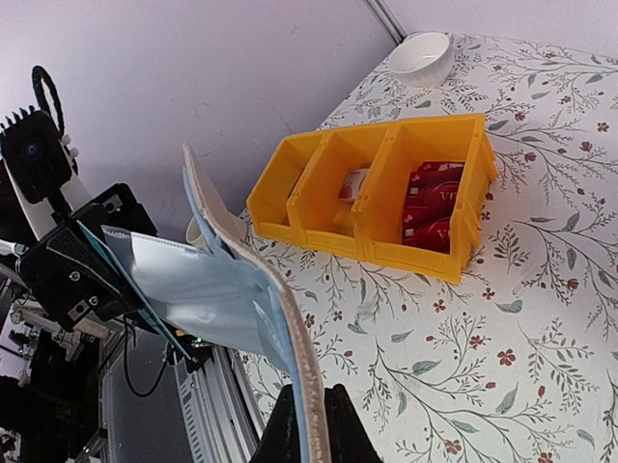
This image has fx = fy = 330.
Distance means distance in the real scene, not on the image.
est. distance the spot at pixel column 581, row 260 to the spot at pixel column 56, row 150 ... 42.3 cm
est. distance the spot at pixel column 304, row 114 to the spot at pixel column 25, row 206 ... 63.7 cm
est. distance the spot at pixel column 334, row 186 to the spot at pixel column 99, row 255 ... 37.3 cm
lens-to-spot at pixel column 86, row 235 distance ... 16.3 cm
